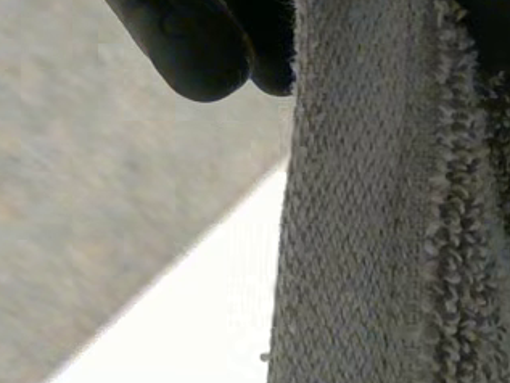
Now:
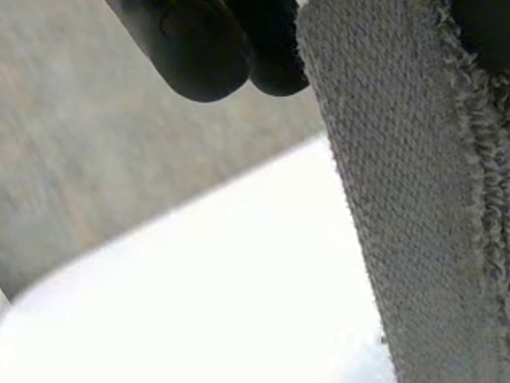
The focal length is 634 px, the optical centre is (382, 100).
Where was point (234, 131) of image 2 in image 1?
[89, 278]
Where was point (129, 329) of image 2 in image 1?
out of view
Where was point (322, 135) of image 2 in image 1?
[190, 253]
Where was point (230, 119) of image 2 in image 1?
[82, 268]
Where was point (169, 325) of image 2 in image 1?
out of view
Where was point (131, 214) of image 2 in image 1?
out of view
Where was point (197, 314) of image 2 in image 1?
out of view
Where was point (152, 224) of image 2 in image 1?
out of view
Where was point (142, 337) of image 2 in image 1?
out of view
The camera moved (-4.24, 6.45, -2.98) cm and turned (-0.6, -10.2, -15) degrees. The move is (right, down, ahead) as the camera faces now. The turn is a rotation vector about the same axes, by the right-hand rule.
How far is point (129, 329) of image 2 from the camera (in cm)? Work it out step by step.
In image 1: out of view, so can't triangulate
Depth ≈ 43.5 cm
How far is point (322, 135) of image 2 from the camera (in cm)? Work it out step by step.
In image 1: (190, 253)
Lens distortion: small
Without the rotation = (190, 253) rotated by (0.6, 10.2, 15) degrees = (277, 202)
Shift in y = 202 - 135 = 67 px
Pixels from centre = 202 - 100 = 102 px
Depth = (focal length × move down - pixels from centre × move ahead) / shift = (634 × 6.45 - 102 × (-2.98)) / 67 = (4089.3 - (-303.96)) / 67 = 4393.26 / 67 = 65.6 cm
